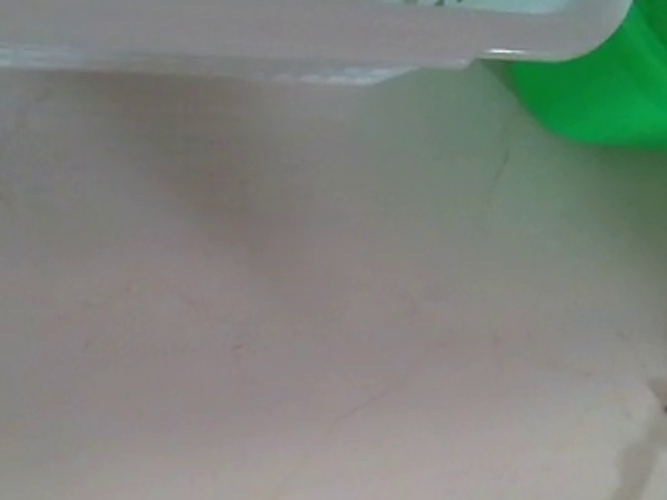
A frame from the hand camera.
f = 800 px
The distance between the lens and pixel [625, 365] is 33.6cm.
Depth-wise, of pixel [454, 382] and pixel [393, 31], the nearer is pixel [393, 31].
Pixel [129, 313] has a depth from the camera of 26.9cm.
